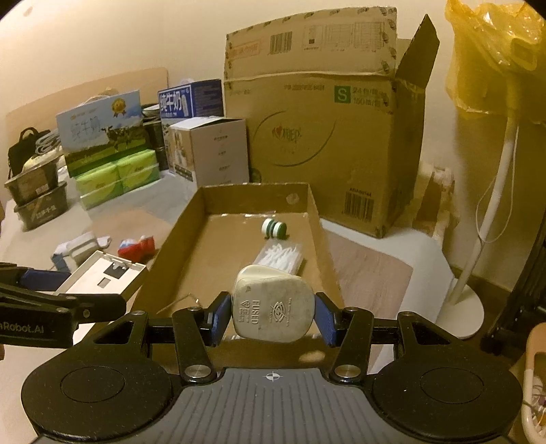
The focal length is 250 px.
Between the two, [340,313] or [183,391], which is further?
[340,313]

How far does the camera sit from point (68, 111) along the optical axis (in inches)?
18.91

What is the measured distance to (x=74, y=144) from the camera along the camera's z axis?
0.534 m

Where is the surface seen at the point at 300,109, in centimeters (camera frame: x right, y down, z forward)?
(5.1, -22.4, 41.2)

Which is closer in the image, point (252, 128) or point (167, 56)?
point (252, 128)

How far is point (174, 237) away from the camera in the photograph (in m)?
0.358

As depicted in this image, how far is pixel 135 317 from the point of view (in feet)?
0.268

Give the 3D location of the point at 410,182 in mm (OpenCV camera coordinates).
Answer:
(306, -118, 495)

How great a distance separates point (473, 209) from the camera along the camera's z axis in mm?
750

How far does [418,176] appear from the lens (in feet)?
2.240

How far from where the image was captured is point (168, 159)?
753mm

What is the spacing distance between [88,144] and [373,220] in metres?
0.762

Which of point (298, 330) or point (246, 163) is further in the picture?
point (246, 163)

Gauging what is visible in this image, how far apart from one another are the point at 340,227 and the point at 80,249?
0.476 metres

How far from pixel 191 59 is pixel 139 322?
1884mm

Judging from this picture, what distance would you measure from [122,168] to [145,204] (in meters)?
0.167

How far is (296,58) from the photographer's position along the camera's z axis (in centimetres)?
36.9

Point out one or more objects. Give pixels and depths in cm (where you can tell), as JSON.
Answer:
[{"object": "green-and-white tape roll", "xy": [274, 228], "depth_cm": 41.8}, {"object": "fan stand", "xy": [491, 212]}, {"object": "white fused plug adapter", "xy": [273, 307], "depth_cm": 12.6}]
